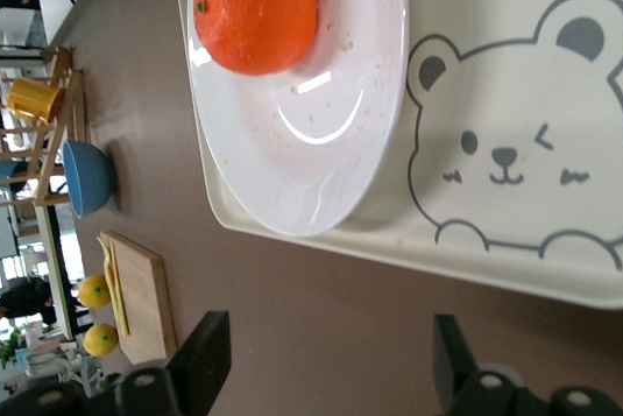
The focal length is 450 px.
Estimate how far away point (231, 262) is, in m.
0.433
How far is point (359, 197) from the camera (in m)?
0.218
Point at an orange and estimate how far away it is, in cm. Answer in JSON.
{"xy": [254, 4], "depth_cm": 20.9}
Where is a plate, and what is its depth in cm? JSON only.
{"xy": [339, 132], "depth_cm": 26.2}
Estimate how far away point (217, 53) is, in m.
0.224
